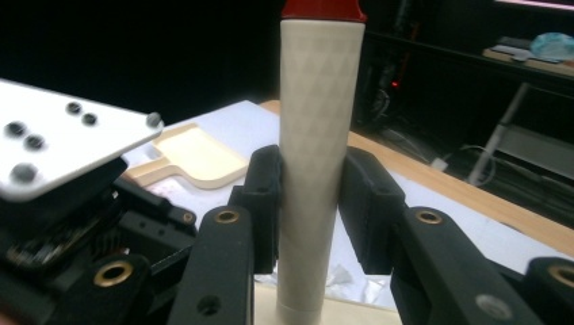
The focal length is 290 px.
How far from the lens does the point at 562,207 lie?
1410 millimetres

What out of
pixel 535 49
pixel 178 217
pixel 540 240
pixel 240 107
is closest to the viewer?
pixel 178 217

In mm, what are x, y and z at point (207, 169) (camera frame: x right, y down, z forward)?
(-119, 10, 448)

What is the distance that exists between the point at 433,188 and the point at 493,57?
882 millimetres

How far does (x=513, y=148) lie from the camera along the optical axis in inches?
55.53

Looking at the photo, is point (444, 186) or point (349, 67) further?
point (444, 186)

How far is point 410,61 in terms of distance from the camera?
176.6 centimetres

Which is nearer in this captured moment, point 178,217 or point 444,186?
point 178,217

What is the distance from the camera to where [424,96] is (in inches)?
68.44

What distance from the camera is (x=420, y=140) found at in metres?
1.819

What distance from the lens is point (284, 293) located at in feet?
0.388

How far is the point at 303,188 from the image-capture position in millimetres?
93

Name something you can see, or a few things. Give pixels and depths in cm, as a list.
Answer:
- round textured handle (314, 136): 8.7 cm
- dustpan (192, 159): 46.9 cm

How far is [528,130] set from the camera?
1341mm

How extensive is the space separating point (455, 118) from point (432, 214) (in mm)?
1795

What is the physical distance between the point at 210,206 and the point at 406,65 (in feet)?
5.791

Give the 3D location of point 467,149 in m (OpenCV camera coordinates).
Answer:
(0.990, -0.075, 1.589)

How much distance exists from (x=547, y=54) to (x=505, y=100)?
1.563 feet
